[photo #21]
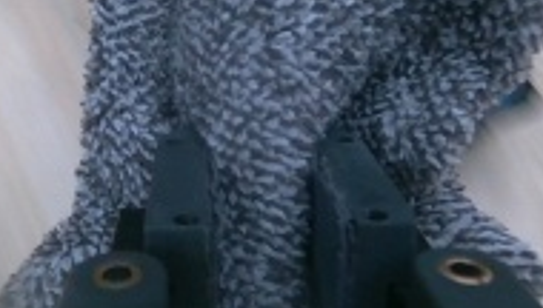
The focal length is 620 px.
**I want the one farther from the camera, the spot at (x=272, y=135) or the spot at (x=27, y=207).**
The spot at (x=27, y=207)

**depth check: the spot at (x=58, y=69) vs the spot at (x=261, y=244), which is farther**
The spot at (x=58, y=69)

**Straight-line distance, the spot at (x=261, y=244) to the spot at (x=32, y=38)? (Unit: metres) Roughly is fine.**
0.18 meters

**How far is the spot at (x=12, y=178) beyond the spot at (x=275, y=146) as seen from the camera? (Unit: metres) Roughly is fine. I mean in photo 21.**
0.12 meters

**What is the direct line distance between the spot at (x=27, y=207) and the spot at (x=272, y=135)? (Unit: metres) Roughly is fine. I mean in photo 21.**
0.14 meters

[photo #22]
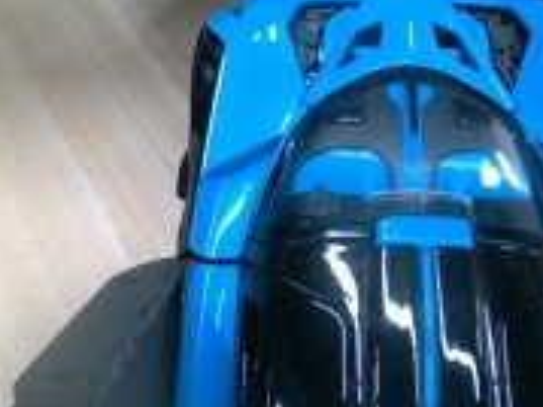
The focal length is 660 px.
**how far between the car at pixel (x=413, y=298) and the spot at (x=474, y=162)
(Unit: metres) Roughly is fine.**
0.02 meters

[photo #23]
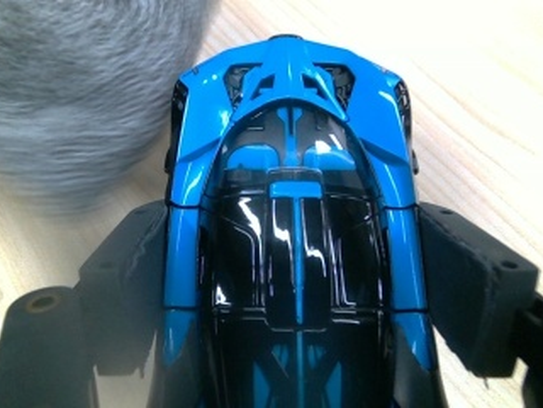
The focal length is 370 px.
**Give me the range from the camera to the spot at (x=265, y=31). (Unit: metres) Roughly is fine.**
0.20 meters

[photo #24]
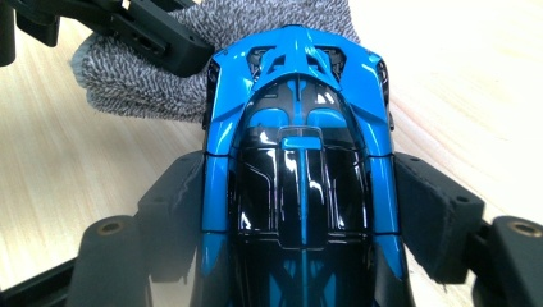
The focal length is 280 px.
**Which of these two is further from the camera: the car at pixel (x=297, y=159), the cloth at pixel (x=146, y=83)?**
The cloth

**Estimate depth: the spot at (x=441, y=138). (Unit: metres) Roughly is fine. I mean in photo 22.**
0.08 meters

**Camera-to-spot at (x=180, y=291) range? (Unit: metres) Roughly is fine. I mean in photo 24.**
0.17 meters

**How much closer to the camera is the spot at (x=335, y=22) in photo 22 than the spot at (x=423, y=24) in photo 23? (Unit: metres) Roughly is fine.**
0.11 meters

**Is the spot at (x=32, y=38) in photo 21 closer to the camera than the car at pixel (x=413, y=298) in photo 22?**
No

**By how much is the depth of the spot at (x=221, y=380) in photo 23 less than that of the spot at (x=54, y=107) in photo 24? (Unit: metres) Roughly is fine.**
0.17 meters

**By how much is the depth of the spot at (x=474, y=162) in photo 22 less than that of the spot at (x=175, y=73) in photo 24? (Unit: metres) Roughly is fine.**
0.05 meters

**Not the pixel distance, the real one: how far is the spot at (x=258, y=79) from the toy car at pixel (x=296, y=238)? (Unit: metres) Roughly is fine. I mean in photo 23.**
0.04 meters

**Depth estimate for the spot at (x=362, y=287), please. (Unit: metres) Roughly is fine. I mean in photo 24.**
0.08 meters

